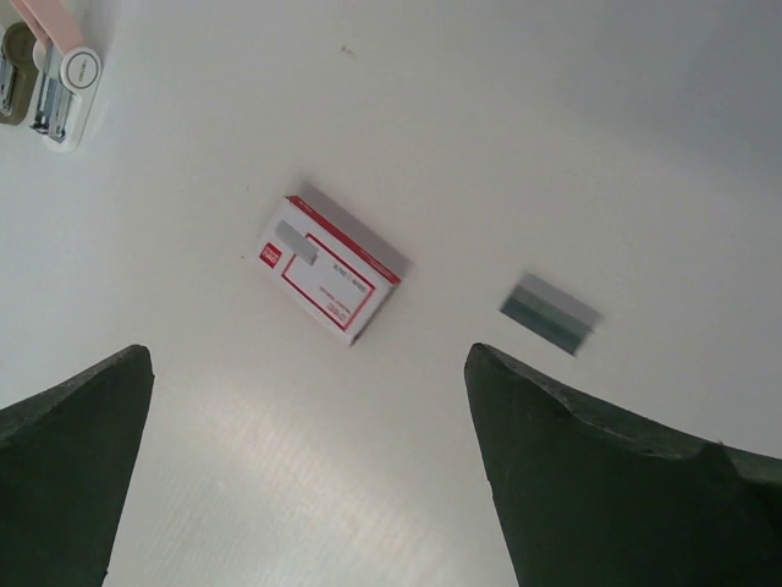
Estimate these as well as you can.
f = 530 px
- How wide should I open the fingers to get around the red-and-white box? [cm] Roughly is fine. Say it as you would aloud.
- Five centimetres.
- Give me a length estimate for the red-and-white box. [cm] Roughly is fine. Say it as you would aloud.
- Seven centimetres.
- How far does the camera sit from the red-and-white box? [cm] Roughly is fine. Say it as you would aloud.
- Twenty-five centimetres.
